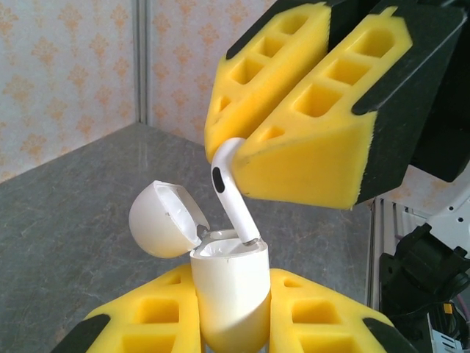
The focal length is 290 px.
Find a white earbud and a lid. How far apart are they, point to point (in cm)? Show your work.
White earbud: pixel (224, 184), depth ~ 8.3 cm
Lid: pixel (165, 217), depth ~ 7.1 cm
Offset across the image ~ 1.6 cm
Depth offset = 8.3 - 7.1 = 1.2 cm
Straight-line distance = sqrt(offset across the image**2 + depth offset**2) = sqrt(1.6**2 + 1.2**2) = 2.0 cm
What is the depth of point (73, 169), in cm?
64.0
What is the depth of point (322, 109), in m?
0.08
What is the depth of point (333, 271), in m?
0.51
